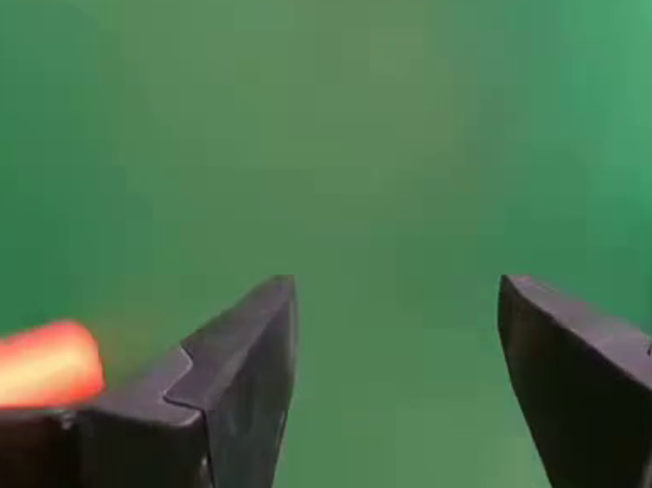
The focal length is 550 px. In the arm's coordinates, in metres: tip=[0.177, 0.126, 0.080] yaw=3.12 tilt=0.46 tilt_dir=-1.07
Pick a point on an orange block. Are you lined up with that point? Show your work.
Orange block: at (31, 370)
Going straight down, the gripper lands at: (444, 262)
Error right in the image ≈ -0.138 m
Error up in the image ≈ -0.038 m
Image right, in the arm's axes = (cos(yaw), sin(yaw)) = (cos(3.12), sin(3.12)) = (-1.000, 0.022)
Image up, in the arm's axes = (-sin(yaw), cos(yaw)) = (-0.022, -1.000)
Move = error right × image right + error up × image up = -0.138 × (-1.000, 0.022) + (-0.038) × (-0.022, -1.000) = (0.139, 0.035) m
Goal = tip + move = (0.177, 0.126) + (0.139, 0.035) = (0.316, 0.161) m
Length of the move = √(0.139² + 0.035²) = 0.143 m
Lined up (within 0.02 m)? 0.143 ≥ 0.02, so no
